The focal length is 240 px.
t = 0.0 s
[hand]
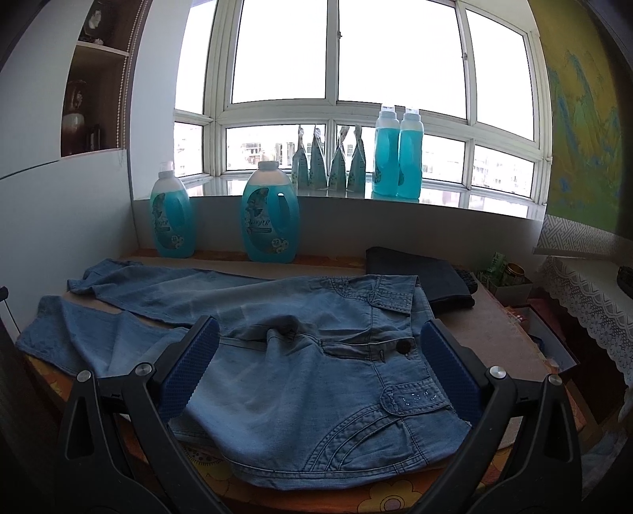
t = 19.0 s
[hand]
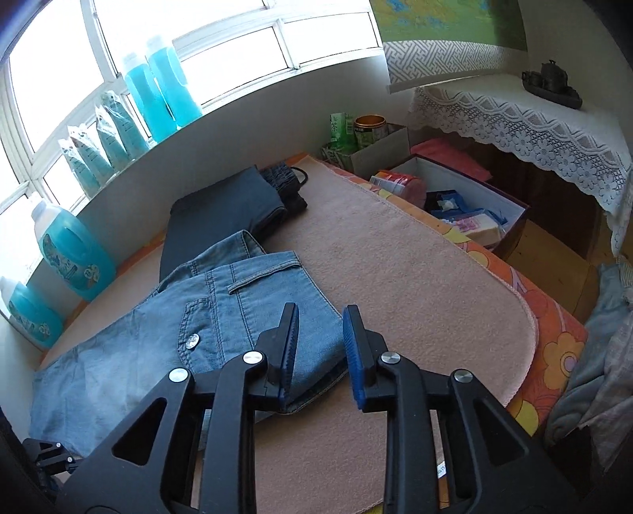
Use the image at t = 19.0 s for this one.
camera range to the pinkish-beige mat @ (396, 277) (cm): 24.5
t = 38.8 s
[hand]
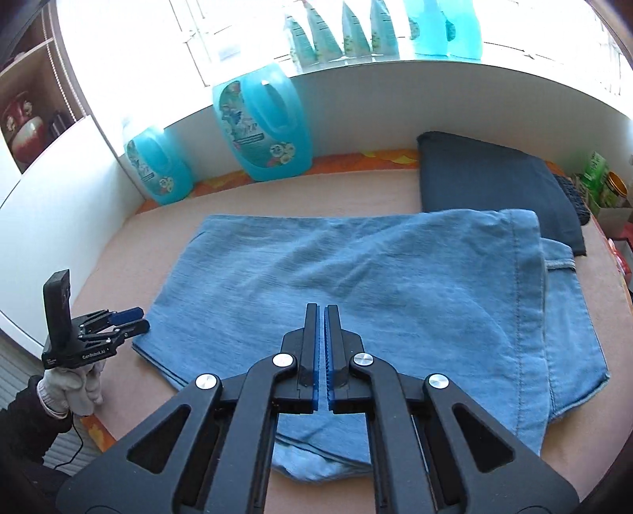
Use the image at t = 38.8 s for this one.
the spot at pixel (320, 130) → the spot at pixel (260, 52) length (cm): 20.0
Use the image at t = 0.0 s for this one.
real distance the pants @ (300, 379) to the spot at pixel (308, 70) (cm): 153.4
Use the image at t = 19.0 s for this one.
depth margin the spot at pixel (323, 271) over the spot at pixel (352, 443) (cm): 13.5
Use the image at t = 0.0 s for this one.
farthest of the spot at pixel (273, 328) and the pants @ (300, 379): spot at pixel (273, 328)
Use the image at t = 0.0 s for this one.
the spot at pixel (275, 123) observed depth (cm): 130.2
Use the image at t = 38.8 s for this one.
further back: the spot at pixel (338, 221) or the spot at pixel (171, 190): spot at pixel (171, 190)
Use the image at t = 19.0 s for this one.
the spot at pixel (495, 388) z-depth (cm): 13.3
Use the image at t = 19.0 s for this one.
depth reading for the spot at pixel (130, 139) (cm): 45.4
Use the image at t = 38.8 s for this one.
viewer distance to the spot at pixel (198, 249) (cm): 34.5
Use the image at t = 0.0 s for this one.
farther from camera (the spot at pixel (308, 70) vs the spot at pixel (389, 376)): spot at pixel (308, 70)
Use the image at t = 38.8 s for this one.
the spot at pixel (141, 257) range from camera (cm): 43.5
